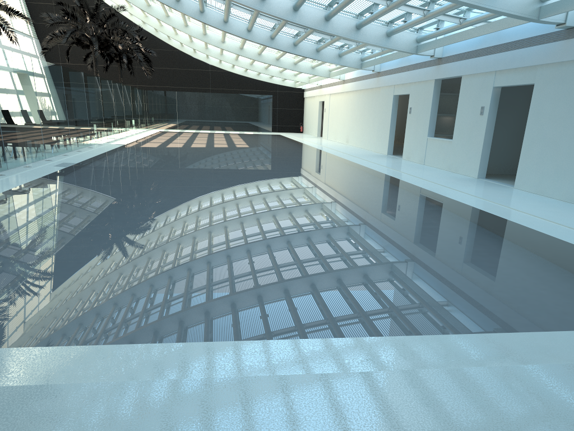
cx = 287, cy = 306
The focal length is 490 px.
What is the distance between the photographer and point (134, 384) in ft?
9.24

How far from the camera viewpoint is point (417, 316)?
404cm

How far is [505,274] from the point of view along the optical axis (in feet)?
17.1

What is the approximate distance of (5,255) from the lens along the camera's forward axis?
5.28m

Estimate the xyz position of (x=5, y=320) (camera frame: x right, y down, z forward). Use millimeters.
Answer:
(-2128, 107, 3691)

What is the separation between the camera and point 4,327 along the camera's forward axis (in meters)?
3.58

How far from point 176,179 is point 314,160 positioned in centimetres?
705

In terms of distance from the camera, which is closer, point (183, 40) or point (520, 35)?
point (520, 35)

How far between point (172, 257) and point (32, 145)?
33.8 feet

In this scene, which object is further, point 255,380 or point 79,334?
point 79,334

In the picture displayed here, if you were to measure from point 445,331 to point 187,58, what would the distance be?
125 ft

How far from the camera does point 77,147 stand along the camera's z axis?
17.5 meters

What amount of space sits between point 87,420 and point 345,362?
1.59 metres

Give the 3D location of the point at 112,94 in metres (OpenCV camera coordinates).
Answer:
(-8.50, -10.37, 23.87)

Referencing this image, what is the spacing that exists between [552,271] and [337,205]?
429cm

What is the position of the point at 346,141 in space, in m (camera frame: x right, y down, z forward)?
(3.21, -8.85, 26.27)

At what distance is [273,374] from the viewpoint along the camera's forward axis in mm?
3021

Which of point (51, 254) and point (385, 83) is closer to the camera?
point (51, 254)

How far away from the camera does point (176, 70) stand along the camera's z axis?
3618 centimetres

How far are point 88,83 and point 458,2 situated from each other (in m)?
15.3

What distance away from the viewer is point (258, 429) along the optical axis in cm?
246

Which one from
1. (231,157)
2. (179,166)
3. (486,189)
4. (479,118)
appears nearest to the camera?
(486,189)

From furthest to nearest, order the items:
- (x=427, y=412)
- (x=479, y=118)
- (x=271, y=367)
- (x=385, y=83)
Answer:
(x=385, y=83)
(x=479, y=118)
(x=271, y=367)
(x=427, y=412)
